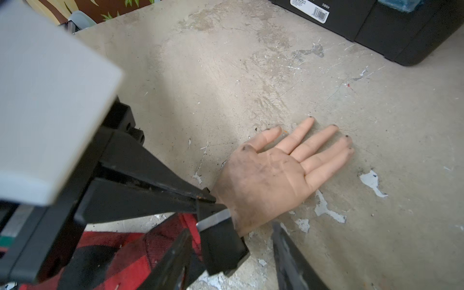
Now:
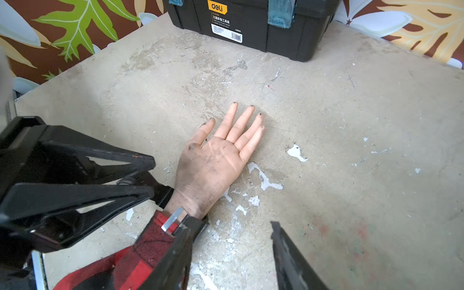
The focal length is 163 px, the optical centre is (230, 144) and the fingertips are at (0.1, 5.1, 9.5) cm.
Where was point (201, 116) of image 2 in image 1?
[255, 100]
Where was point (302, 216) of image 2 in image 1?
[365, 269]
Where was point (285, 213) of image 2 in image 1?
[341, 256]
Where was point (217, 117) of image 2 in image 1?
[274, 106]
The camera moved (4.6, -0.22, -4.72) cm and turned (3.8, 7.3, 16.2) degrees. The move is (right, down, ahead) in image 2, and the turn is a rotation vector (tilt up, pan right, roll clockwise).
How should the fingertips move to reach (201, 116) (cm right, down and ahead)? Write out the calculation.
Same point in image 1: (255, 100)
Lens distortion: small
With the camera's turn undone = (255, 100) rotated by (-3.8, -7.3, -16.2) degrees = (223, 109)
Parallax in x = 223 − 201 = 22 px
Pixels from centre = 223 − 230 = -7 px
Depth = (focal length × move right − pixels from centre × move ahead) ÷ parallax = (163 × 4.6 − (-7) × (-4.72)) ÷ 22 = (749.8 − 33.04) ÷ 22 = 716.76 ÷ 22 = 32.6 cm
Right of the camera ≈ -5.8 cm
Down from the camera ≈ -5.2 cm
From the fingertips = (right, down, depth) − fingertips = (-5.8, -5.2, 32.6) − (0.1, 5.1, 9.5) = (-5.9, -10.3, 23.1) cm
Between the fingers? no
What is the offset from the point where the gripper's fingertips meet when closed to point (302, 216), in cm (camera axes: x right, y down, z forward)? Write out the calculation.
Same point in image 1: (365, 269)
Lens distortion: small
With the camera's turn undone = (365, 269) rotated by (-3.8, -7.3, -16.2) degrees = (366, 234)
Parallax in x = 366 − 302 = 64 px
Pixels from centre = 366 − 230 = 136 px
Depth = (focal length × move right − pixels from centre × move ahead) ÷ parallax = (163 × 4.6 − 136 × (-4.72)) ÷ 64 = (749.8 − (-641.92)) ÷ 64 = 1391.72 ÷ 64 = 21.7 cm
Right of the camera ≈ 9.5 cm
Down from the camera ≈ 8.9 cm
From the fingertips = (right, down, depth) − fingertips = (9.5, 8.9, 21.7) − (0.1, 5.1, 9.5) = (9.4, 3.8, 12.2) cm
Between the fingers? no
